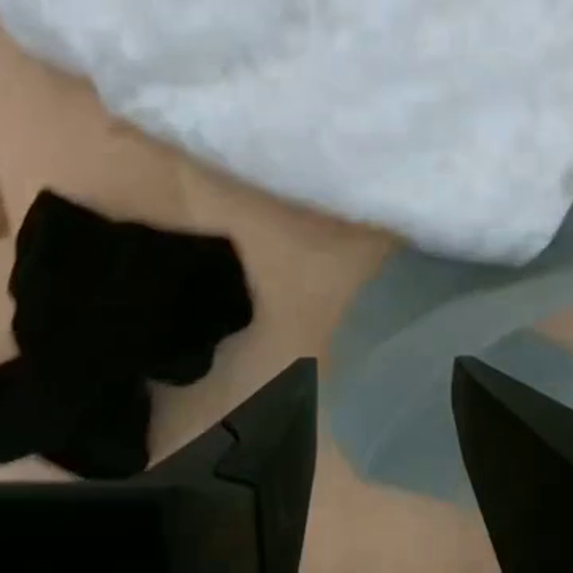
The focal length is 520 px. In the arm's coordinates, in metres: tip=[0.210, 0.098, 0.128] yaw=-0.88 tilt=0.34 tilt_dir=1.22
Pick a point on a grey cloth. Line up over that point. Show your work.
Grey cloth: pixel (460, 344)
Going straight down, the gripper lands at: (404, 314)
Error right in the image ≈ 0.024 m
Error up in the image ≈ -0.011 m
Image right, in the arm's axes = (cos(yaw), sin(yaw)) = (cos(-0.88), sin(-0.88)) = (0.637, -0.771)
Image up, in the arm's axes = (-sin(yaw), cos(yaw)) = (0.771, 0.637)
Move = error right * image right + error up * image up = 0.024 * (0.637, -0.771) + (-0.011) * (0.771, 0.637) = (0.007, -0.026) m
New position = tip + move = (0.210, 0.098) + (0.007, -0.026) = (0.217, 0.072) m
Length of the move = sqrt(0.007^2 + (-0.026)^2) = 0.027 m
Already lined up (within 0.02 m)? 0.027 >= 0.02, so no
